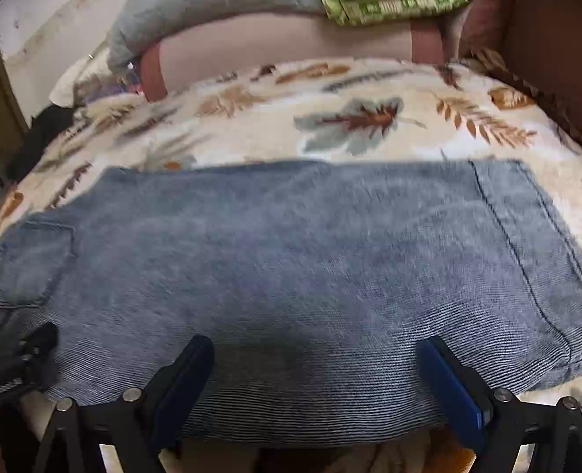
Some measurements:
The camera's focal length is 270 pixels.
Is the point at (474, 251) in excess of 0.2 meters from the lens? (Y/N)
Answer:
N.
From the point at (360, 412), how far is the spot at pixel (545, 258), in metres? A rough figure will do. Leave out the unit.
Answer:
0.15
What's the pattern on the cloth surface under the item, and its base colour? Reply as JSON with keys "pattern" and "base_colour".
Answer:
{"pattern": "leaves", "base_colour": "cream"}
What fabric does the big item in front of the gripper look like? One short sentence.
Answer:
It looks like denim.
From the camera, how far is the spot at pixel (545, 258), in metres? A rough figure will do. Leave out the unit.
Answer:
0.11
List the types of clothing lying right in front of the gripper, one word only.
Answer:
jeans
